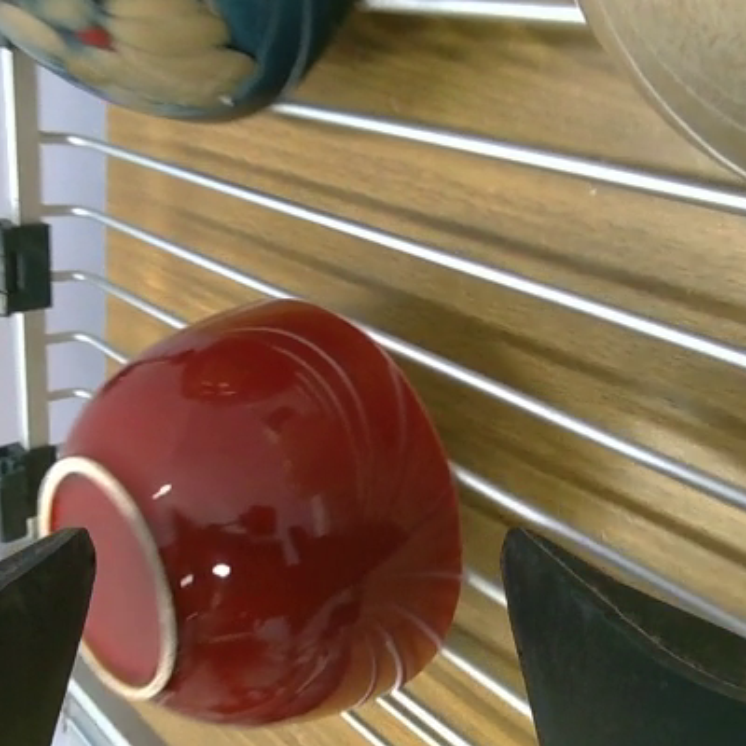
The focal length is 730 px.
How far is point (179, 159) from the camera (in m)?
0.281
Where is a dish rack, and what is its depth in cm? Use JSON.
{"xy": [110, 732], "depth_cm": 48.6}
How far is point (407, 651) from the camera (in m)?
0.179
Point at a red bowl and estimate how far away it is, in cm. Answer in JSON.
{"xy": [256, 480], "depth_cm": 15.7}
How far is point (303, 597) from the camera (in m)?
0.159
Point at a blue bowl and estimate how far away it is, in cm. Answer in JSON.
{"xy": [206, 60], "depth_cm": 15.5}
